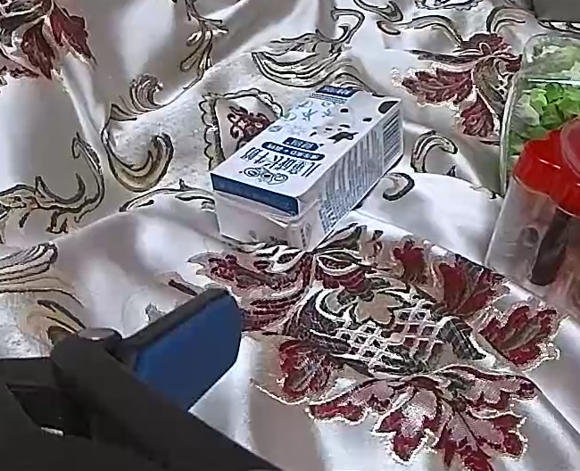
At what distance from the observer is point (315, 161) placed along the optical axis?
321 millimetres

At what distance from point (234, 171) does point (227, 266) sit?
0.054 meters

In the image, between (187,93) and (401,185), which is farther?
(187,93)

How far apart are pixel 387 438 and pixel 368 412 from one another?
0.41 inches

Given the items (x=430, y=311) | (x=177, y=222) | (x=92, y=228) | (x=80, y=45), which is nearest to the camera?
(x=430, y=311)

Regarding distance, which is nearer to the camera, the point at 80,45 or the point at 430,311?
the point at 430,311

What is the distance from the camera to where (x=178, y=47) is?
43.6cm

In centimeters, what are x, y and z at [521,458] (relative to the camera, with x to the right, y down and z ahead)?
(6.8, 7.2, 19.0)

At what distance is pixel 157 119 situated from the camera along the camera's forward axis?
375 mm

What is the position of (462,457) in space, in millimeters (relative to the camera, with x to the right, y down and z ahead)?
(49, 69, 190)

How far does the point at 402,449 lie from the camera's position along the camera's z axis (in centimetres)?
19.3

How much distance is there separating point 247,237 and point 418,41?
263 mm

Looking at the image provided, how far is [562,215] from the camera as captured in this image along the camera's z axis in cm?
24.6

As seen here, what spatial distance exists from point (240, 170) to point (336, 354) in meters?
0.118

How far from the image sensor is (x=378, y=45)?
0.502m

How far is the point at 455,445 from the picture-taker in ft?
0.639

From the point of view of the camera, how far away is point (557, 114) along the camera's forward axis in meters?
0.322

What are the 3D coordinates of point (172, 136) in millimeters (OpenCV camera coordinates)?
(-68, -54, 373)

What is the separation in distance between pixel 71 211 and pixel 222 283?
0.096m

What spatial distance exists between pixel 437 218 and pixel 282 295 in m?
0.097

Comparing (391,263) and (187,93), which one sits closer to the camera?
(391,263)

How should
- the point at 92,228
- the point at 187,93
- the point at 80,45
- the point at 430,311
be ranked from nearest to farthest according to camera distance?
the point at 430,311 → the point at 92,228 → the point at 80,45 → the point at 187,93

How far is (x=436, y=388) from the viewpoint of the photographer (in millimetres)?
220
